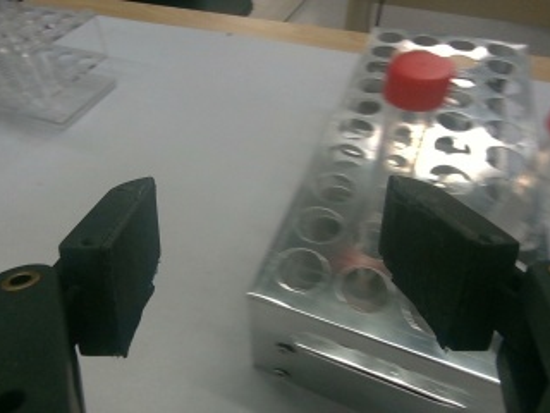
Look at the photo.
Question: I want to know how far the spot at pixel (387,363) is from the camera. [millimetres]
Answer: 136 mm

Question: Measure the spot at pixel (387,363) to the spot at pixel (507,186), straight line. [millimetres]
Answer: 99 mm

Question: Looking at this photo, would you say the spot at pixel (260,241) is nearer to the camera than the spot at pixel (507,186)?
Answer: no

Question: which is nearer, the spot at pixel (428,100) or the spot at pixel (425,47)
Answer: the spot at pixel (428,100)

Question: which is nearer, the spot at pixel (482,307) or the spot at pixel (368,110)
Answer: the spot at pixel (482,307)

